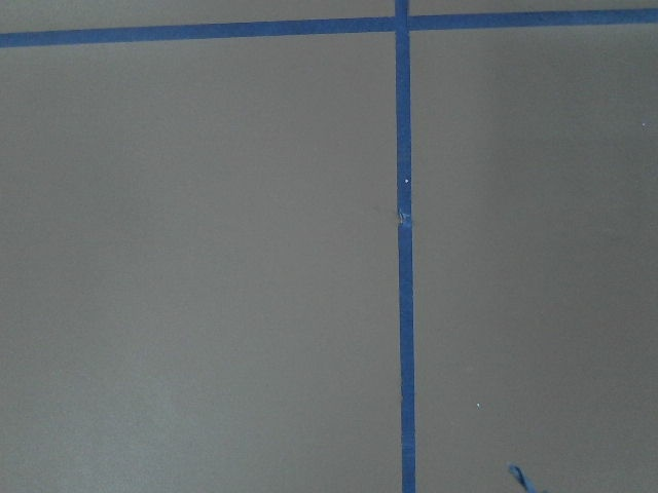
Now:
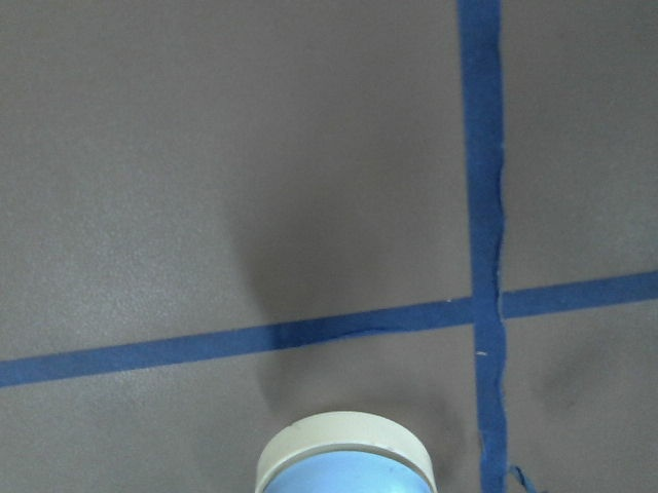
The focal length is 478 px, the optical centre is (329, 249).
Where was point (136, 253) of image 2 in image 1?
out of view
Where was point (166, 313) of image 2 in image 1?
out of view
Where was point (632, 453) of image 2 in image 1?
out of view
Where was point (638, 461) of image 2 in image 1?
out of view
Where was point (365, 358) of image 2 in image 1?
out of view
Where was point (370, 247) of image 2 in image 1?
out of view
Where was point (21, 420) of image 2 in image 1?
out of view
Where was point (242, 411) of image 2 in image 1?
out of view
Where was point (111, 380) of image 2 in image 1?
out of view
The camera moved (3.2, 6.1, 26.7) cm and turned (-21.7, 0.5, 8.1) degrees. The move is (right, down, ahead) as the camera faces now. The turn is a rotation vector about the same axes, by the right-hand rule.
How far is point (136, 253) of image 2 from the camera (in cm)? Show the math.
Same point in image 1: out of view, so can't triangulate
Depth ≈ 14.6 cm
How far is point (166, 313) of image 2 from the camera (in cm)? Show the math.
Same point in image 1: out of view, so can't triangulate
Depth ≈ 15.4 cm
